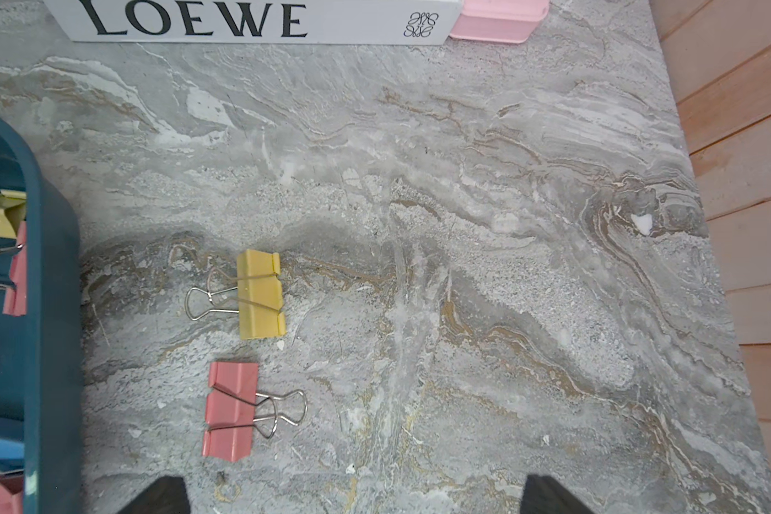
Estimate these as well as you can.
Using screen coordinates where y increases downward, is the dy needed to move a cursor from the yellow clip at pixel 260,292 to the pink clip at pixel 230,409 positive or negative?
Positive.
If you cut the photo in half but wanted to keep the yellow clip at pixel 260,292, which half would you throw away, right or left?
Right.
